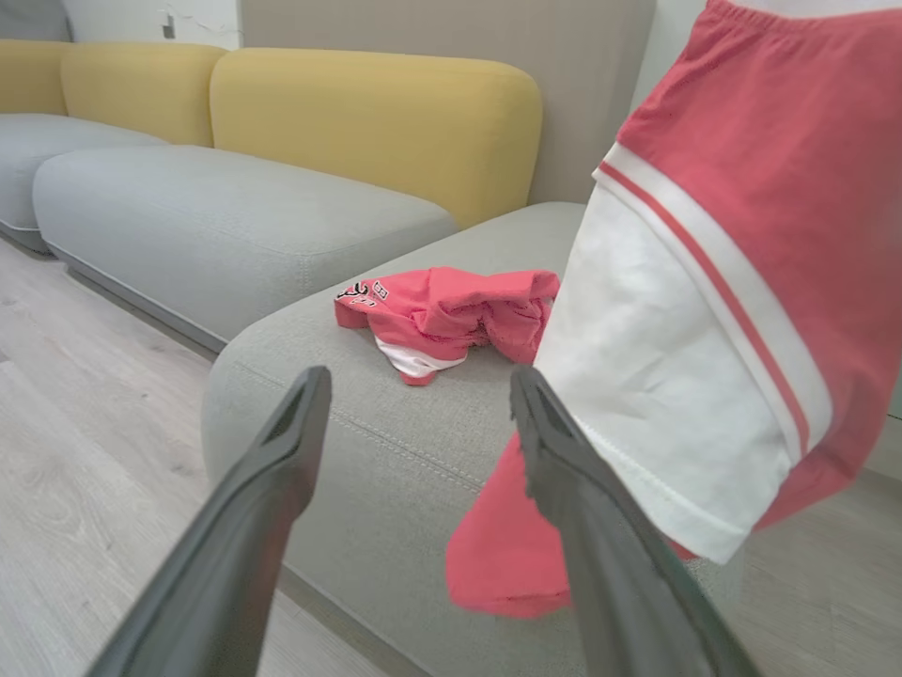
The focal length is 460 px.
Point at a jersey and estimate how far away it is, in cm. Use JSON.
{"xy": [443, 315], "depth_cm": 41.5}
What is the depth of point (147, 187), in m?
1.031
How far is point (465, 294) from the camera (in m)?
0.407
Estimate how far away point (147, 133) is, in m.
1.816
